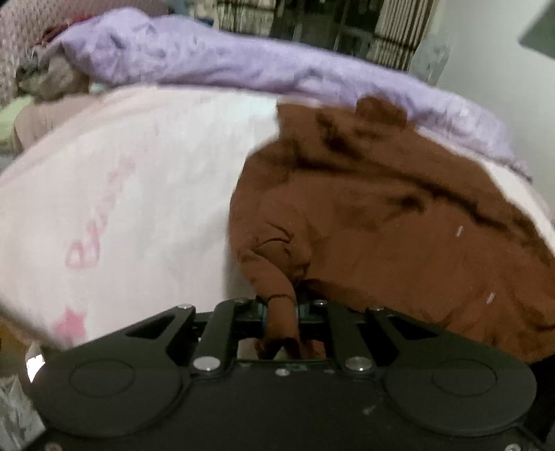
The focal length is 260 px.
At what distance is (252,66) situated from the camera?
585 millimetres

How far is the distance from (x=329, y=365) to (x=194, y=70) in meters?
0.69

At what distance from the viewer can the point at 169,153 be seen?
1.067ft

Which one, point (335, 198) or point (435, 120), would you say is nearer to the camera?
point (335, 198)

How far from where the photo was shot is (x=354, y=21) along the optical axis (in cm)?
256.7

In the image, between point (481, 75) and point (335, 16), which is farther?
point (335, 16)

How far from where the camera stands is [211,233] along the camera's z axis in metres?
0.23

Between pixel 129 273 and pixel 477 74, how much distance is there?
257.6 centimetres

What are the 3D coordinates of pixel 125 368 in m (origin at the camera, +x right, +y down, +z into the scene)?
(-0.041, 0.036, 0.051)

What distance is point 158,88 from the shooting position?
53.4 centimetres

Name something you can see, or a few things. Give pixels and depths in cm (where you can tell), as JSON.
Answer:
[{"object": "purple quilt", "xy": [215, 66], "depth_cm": 55.1}, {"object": "pink blanket", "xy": [121, 194], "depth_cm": 25.1}, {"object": "brown garment", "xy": [382, 215]}]

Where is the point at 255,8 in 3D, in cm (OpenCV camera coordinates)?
(-27.9, -203.1, 177.5)

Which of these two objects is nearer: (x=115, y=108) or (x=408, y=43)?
(x=115, y=108)

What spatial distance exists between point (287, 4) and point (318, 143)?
3528mm

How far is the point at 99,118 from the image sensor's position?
38.2cm

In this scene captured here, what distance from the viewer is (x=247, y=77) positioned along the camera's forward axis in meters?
0.57

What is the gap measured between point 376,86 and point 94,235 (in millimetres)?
754

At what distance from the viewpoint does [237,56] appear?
59.8 centimetres
